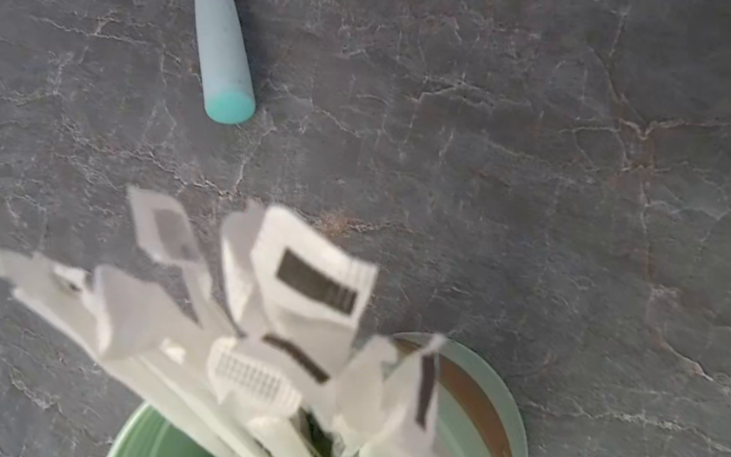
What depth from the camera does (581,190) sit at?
0.884 ft

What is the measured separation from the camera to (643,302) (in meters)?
0.254

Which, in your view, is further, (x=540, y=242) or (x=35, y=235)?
(x=35, y=235)

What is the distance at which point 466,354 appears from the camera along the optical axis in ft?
0.887

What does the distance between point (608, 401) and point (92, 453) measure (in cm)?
28.4

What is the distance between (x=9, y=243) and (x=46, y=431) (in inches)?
4.48

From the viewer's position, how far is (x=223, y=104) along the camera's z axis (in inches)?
11.92

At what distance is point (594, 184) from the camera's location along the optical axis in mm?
268

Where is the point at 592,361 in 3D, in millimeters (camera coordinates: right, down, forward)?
(102, 56, 257)

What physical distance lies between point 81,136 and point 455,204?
0.236m

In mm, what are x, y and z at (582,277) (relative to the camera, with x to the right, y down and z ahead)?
(99, 22, 264)

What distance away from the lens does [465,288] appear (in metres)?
0.279

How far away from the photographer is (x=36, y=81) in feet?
1.258

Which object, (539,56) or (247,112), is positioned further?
(247,112)

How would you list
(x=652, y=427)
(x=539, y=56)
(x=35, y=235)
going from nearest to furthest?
(x=652, y=427)
(x=539, y=56)
(x=35, y=235)

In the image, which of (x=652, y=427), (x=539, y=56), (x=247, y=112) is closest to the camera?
(x=652, y=427)

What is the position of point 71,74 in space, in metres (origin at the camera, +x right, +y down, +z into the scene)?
(-0.183, -0.088, 0.375)

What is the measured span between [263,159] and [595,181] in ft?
0.556

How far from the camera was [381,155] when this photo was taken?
0.302 m

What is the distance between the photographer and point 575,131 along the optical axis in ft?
0.900

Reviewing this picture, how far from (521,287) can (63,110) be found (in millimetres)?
295

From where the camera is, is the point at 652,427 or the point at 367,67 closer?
the point at 652,427

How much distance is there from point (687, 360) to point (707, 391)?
1.4cm
